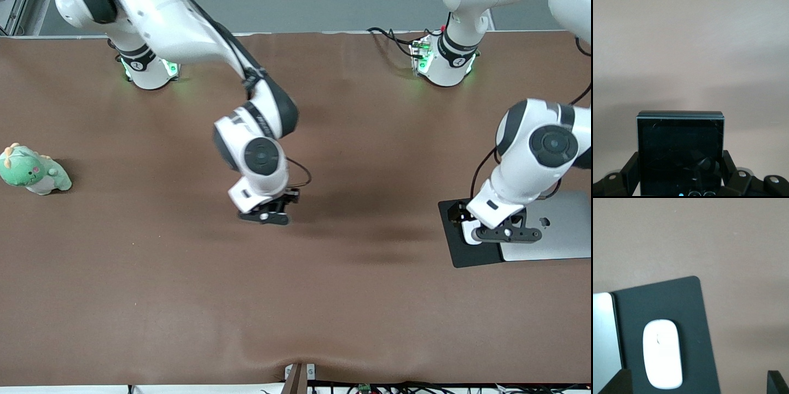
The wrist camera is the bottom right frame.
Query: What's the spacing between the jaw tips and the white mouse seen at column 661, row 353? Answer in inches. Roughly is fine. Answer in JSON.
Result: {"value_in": 8}
